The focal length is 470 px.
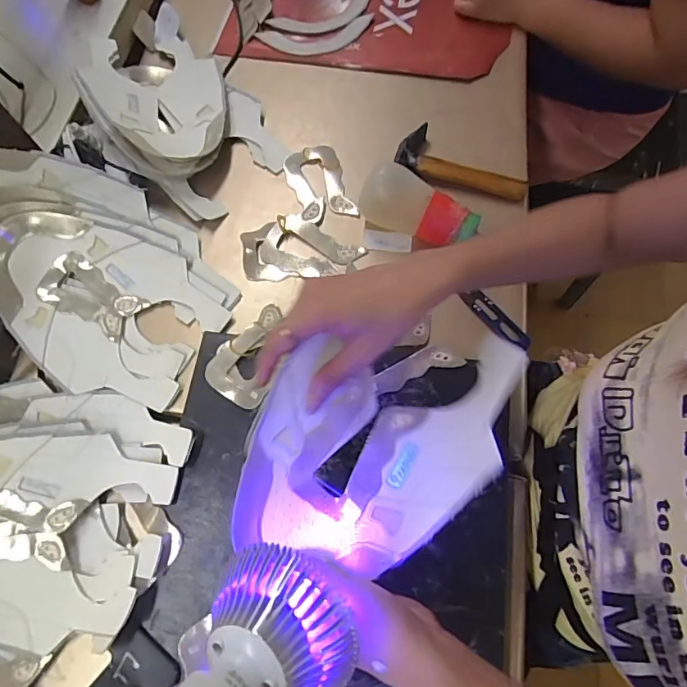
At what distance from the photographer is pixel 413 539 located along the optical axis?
33.2cm

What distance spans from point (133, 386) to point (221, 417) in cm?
10.9

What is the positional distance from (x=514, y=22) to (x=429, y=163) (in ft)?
0.907

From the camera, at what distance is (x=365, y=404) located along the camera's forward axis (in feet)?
1.245

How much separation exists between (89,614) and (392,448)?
293mm

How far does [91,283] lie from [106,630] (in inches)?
13.33

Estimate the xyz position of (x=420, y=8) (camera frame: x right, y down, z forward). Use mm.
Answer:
(109, -474, 667)

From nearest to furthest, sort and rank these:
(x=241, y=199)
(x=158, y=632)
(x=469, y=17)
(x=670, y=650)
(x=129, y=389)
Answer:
(x=670, y=650)
(x=158, y=632)
(x=129, y=389)
(x=241, y=199)
(x=469, y=17)

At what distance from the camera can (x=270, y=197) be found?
0.559 metres

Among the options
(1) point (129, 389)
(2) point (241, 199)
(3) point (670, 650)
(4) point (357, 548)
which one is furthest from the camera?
(2) point (241, 199)

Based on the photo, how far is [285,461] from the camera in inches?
13.60

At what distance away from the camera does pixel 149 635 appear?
389 millimetres

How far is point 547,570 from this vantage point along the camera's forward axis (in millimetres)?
428

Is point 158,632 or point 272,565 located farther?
point 158,632

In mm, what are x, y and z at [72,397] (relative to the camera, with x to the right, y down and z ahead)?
(-272, 54, 473)

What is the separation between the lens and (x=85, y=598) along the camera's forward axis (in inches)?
15.97

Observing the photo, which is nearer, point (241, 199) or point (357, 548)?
point (357, 548)

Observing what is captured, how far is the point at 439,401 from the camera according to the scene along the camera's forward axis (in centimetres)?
44.5

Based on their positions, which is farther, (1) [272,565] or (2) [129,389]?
(2) [129,389]

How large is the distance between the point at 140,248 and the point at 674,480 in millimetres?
515

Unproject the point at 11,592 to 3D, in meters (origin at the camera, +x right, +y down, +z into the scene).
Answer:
(-0.287, 0.215, 0.407)

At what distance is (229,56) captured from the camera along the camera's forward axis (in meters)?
0.650

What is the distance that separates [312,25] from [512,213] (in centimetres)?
39.8
